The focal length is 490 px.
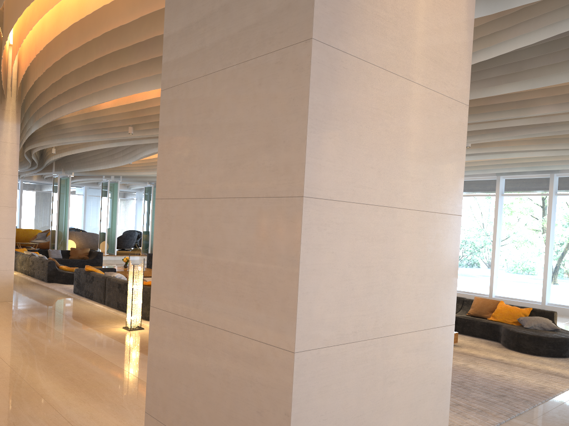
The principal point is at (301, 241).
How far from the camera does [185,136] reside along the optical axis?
2627mm

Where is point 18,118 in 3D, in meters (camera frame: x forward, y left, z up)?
(9.71, 5.58, 2.43)

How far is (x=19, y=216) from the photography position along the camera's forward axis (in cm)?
2504

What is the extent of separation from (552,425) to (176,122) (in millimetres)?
4430

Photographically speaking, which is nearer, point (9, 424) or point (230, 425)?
point (230, 425)

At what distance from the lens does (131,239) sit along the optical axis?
25.0 meters

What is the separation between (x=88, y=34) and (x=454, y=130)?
495cm

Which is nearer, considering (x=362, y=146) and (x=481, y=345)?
(x=362, y=146)

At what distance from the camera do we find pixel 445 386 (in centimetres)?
279

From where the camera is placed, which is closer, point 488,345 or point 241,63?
point 241,63

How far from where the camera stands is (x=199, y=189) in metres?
2.51

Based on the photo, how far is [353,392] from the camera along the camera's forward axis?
2.24 metres

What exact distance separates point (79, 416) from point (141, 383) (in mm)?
1017

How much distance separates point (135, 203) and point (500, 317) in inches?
983

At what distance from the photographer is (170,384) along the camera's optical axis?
2677 mm

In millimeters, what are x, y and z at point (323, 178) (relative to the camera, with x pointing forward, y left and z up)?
(2026, -91, 260)

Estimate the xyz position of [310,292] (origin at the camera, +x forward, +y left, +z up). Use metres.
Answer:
(2.01, -0.04, -0.21)

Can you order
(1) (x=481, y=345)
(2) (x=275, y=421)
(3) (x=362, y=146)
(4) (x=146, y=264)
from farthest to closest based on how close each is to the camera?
1. (4) (x=146, y=264)
2. (1) (x=481, y=345)
3. (3) (x=362, y=146)
4. (2) (x=275, y=421)

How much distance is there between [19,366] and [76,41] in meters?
3.96

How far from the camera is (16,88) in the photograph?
9.66 meters

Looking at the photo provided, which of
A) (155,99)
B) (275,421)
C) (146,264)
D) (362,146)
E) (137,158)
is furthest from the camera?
(146,264)

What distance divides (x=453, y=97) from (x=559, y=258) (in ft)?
37.1

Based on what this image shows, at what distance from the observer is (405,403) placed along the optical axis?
8.29 feet
